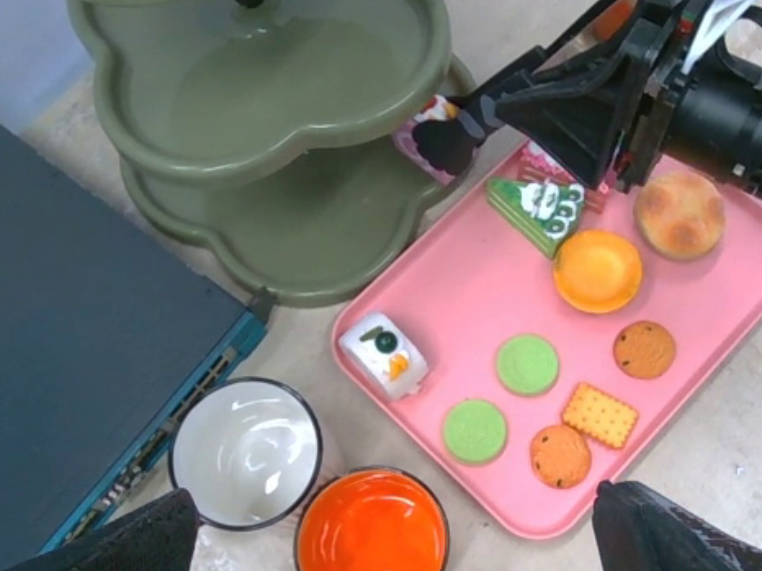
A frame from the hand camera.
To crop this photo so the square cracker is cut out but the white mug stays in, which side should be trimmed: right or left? Right.
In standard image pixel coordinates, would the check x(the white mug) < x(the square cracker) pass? Yes.
